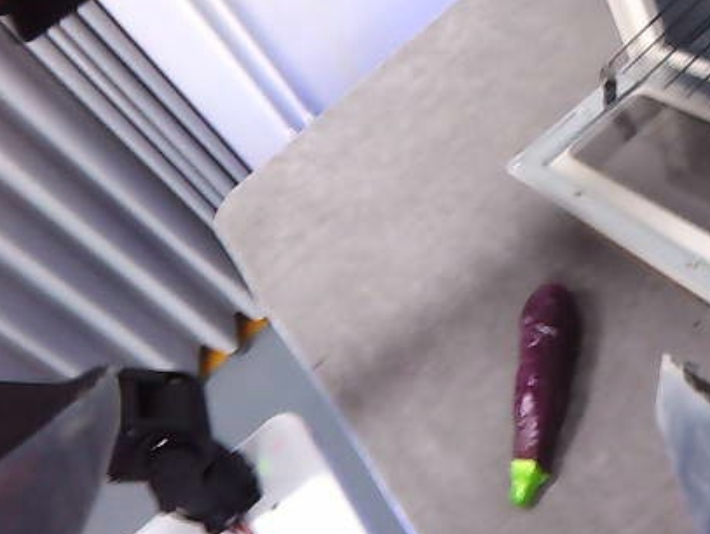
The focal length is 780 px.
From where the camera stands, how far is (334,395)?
69.2 cm

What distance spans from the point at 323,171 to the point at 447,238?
0.716 ft

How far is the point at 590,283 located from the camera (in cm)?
62.2

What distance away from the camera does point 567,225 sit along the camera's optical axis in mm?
667

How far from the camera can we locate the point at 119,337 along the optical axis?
1768mm

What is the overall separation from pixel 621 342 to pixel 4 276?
1385 mm

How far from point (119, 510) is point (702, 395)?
0.754 meters

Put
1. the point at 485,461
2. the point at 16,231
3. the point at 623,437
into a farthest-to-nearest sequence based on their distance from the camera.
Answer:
the point at 16,231 > the point at 485,461 > the point at 623,437

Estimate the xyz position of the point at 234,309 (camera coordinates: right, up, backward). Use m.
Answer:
(-0.285, -0.101, -1.893)

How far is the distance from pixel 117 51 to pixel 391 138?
2.517ft

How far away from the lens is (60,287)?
1.650 metres

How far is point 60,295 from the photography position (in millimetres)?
1666

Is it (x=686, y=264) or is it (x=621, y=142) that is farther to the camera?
(x=621, y=142)

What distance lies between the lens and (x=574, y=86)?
764 mm

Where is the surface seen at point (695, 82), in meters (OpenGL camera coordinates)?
(0.285, 0.155, -0.642)

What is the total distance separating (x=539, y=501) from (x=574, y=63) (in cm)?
45.1

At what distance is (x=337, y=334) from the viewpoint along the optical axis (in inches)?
28.84

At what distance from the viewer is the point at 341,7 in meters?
1.545

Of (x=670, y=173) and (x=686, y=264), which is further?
(x=670, y=173)

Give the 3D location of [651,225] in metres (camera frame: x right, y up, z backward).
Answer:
(0.219, 0.030, -0.570)

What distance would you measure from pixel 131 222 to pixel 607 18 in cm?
113.8

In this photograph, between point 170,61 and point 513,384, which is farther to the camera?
point 170,61

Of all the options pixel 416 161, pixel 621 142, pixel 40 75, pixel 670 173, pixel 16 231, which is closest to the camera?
pixel 670 173
